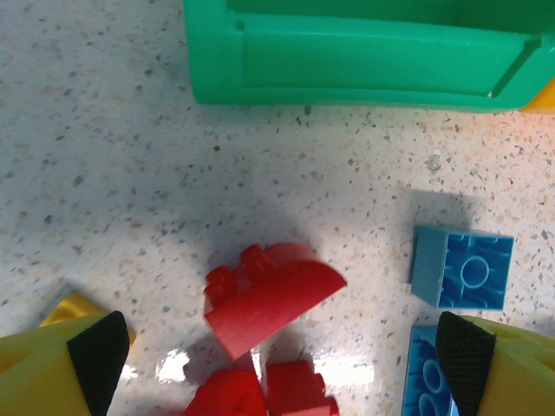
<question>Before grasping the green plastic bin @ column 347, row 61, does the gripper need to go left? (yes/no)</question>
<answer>No</answer>
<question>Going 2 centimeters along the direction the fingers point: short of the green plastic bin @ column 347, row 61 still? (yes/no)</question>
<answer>Yes</answer>
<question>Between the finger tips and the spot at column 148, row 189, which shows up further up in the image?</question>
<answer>The spot at column 148, row 189</answer>
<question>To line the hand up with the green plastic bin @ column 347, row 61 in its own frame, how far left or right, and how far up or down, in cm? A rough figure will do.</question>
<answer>2 to the right, 7 up</answer>
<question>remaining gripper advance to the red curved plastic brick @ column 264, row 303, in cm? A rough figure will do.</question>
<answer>2</answer>
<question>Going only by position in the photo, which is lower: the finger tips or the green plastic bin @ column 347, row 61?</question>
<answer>The finger tips</answer>
